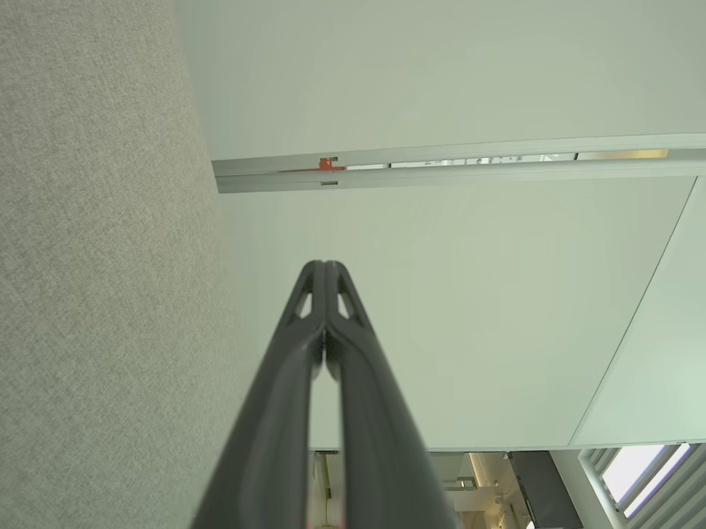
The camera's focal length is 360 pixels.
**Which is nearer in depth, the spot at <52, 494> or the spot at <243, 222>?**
spot at <52, 494>

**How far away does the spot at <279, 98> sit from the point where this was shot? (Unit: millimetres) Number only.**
635

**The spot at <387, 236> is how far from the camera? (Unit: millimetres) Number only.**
799

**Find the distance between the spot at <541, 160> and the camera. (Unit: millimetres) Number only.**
727

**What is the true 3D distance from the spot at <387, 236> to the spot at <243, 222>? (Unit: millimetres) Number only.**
319

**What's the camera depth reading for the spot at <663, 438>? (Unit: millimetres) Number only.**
1221

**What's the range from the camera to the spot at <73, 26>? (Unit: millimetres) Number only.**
174

